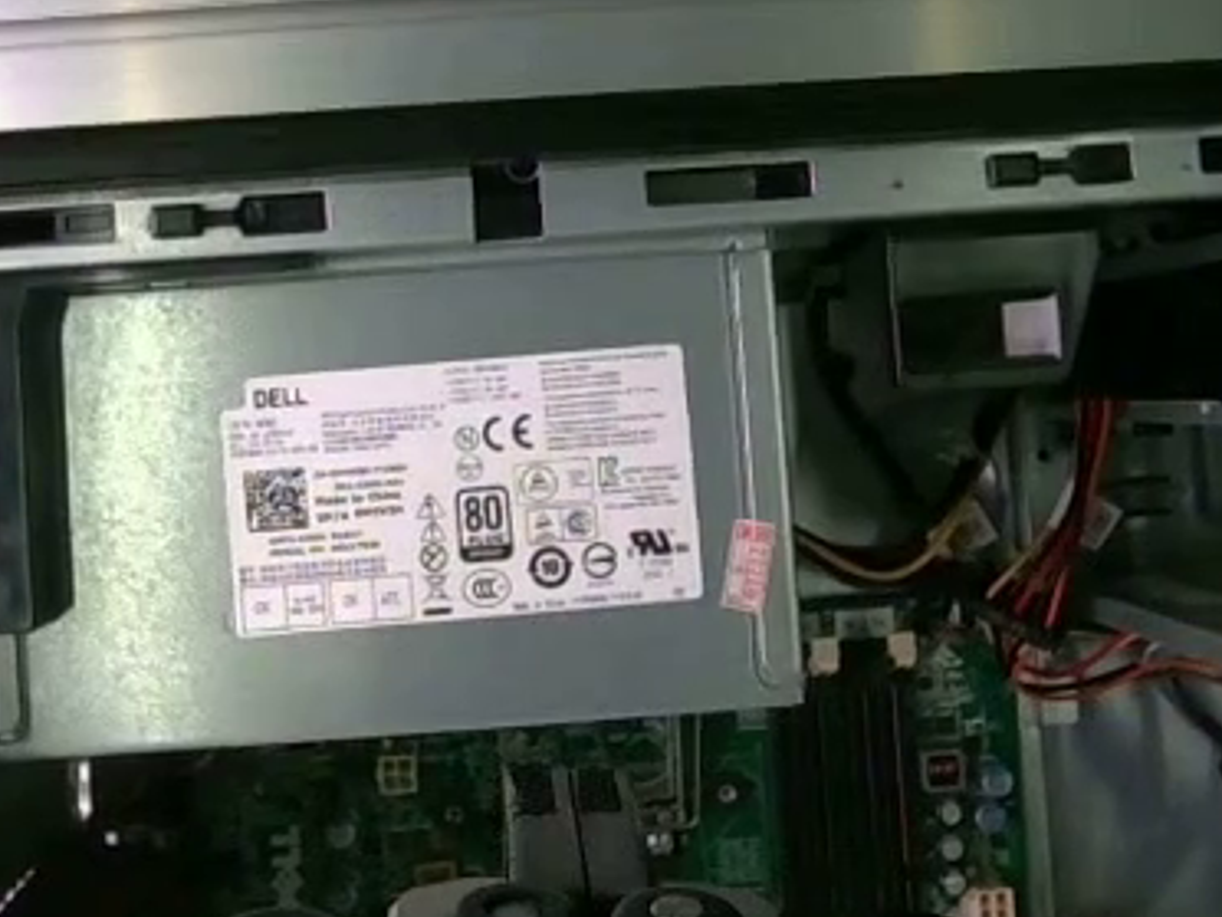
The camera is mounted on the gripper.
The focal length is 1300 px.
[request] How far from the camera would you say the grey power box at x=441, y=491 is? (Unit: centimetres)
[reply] 21.6 cm.
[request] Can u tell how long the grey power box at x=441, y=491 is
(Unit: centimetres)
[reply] 11.8 cm.
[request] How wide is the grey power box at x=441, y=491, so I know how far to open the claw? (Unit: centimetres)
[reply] 7.6 cm.
